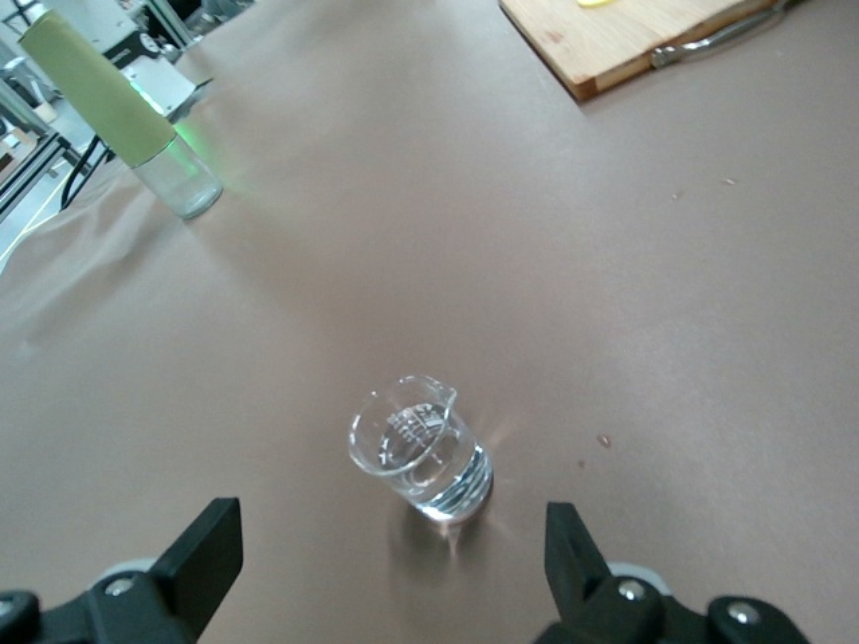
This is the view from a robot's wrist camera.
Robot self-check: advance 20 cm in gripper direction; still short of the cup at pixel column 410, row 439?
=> no
